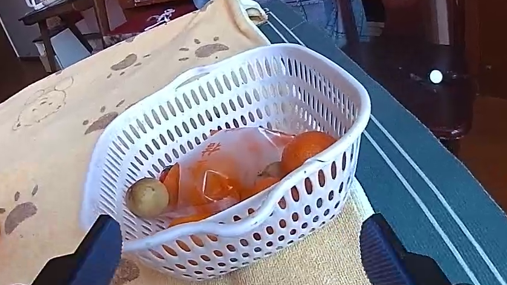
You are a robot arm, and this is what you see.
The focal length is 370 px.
Could a parallel gripper set to 60 mm close around the small round brown fruit located at (149, 197)?
A) No
B) Yes
B)
What's the depth of the small round brown fruit located at (149, 197) in this frame?
A) 225 mm
B) 779 mm
C) 121 mm
D) 418 mm
A)
how far is it the small round brown fruit located at (149, 197) to the white perforated basket located at (287, 88)
A) 258 mm
B) 134 mm
C) 959 mm
D) 497 mm
B)
